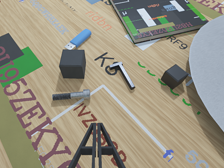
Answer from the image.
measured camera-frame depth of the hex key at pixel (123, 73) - 20.4 cm
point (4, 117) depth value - 17.0 cm
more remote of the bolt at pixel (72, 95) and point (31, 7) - Point (31, 7)
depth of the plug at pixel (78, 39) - 22.9 cm
